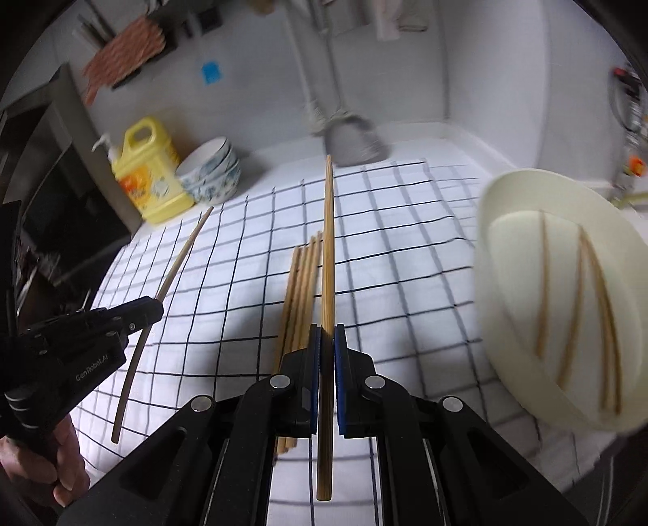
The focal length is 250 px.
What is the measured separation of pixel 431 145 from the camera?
16.43 inches

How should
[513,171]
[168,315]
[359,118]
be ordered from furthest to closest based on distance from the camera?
[359,118]
[168,315]
[513,171]

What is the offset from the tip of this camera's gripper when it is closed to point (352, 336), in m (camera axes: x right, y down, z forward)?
(0.023, 0.018, 0.088)

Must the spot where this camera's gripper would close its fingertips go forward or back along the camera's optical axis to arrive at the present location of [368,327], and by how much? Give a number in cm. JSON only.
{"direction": "forward", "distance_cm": 9.0}

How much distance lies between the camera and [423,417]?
65 mm

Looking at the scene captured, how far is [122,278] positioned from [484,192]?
0.569 metres

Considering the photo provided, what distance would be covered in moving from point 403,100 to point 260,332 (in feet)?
1.577

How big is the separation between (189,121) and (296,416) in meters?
0.530

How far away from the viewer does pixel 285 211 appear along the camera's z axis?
347 millimetres

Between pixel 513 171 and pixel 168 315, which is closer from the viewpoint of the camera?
pixel 513 171

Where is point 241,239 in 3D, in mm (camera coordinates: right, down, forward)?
(-117, -51, 336)

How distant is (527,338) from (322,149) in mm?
461

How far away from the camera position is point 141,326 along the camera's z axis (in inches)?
5.51

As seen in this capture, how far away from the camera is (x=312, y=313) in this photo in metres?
0.240

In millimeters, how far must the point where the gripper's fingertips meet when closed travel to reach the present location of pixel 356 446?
99

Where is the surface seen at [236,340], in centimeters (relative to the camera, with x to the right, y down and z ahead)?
(-9.1, 6.6, 23.8)

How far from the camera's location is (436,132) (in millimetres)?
423

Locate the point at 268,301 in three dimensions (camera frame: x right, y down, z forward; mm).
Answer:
(-60, 27, 260)

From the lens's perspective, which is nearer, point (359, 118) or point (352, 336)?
point (352, 336)

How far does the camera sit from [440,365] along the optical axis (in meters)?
0.181

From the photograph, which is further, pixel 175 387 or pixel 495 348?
pixel 175 387

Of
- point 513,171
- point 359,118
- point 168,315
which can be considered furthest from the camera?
point 359,118

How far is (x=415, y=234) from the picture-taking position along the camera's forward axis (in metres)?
0.273

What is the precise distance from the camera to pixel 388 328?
0.702 ft

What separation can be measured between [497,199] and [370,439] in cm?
26.0

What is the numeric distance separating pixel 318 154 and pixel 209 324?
380mm

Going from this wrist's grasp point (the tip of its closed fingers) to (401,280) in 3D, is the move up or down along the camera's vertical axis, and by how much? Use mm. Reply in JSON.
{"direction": "up", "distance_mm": 32}
